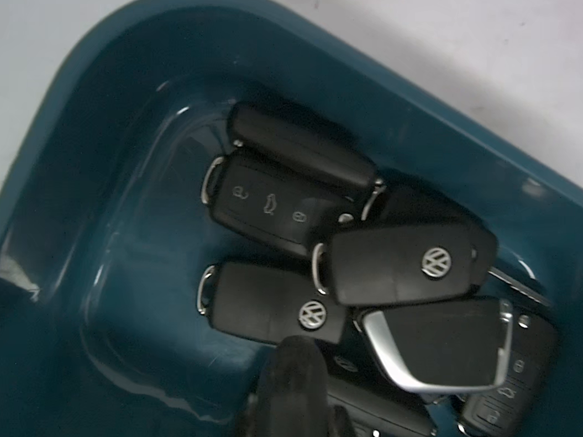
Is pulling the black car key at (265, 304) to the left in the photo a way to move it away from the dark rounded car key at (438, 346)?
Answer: yes
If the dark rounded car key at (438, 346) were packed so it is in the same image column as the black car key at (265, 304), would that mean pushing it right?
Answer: no
